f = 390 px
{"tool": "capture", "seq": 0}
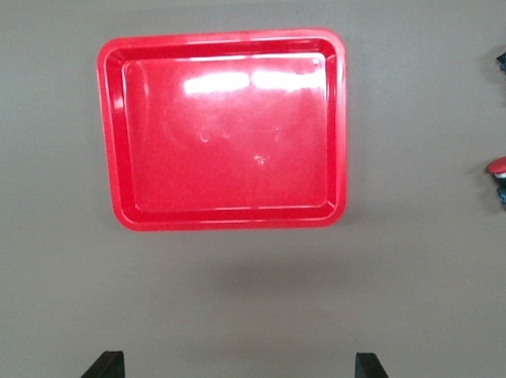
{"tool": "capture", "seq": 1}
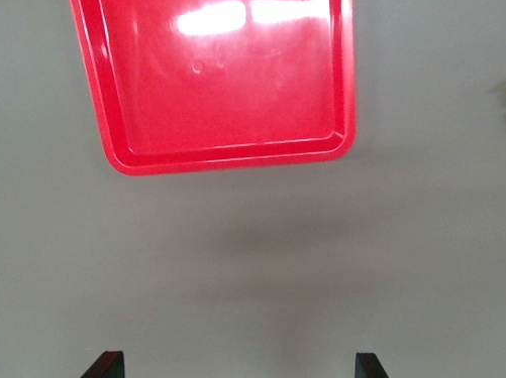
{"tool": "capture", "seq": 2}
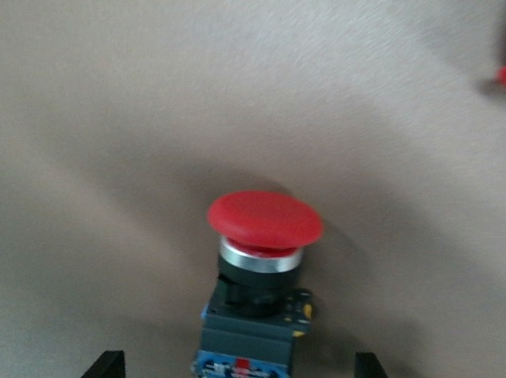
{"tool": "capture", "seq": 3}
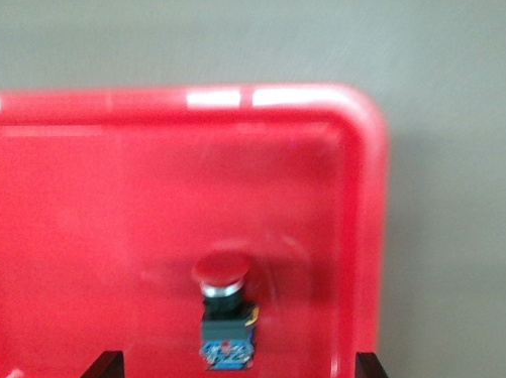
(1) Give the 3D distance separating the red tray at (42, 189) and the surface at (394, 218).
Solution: 0.257 m
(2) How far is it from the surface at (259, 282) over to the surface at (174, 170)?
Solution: 0.104 m
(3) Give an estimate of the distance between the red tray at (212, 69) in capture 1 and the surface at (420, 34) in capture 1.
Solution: 0.263 m
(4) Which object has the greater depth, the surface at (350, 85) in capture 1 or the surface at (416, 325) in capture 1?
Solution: The surface at (416, 325) in capture 1
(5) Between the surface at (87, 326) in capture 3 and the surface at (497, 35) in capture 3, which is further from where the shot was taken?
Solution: The surface at (87, 326) in capture 3
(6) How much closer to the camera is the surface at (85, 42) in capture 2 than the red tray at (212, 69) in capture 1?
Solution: 0.377 m
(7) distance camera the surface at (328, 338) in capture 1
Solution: 0.632 m
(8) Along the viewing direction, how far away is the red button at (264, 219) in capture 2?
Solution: 0.124 m
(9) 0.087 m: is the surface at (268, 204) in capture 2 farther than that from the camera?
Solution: Yes
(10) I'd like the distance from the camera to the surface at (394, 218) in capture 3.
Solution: 0.267 m
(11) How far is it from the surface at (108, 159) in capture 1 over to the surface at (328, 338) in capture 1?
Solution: 0.441 m
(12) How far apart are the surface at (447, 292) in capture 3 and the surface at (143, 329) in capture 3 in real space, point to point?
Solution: 0.237 m
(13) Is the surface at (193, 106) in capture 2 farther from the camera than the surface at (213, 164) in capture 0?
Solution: No
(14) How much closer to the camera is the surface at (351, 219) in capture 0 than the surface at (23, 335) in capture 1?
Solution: 0.109 m
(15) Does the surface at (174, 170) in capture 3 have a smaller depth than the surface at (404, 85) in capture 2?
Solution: No
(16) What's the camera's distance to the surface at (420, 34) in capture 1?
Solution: 0.484 m
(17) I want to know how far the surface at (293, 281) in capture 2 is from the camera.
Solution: 0.136 m
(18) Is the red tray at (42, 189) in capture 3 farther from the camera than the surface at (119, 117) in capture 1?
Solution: No
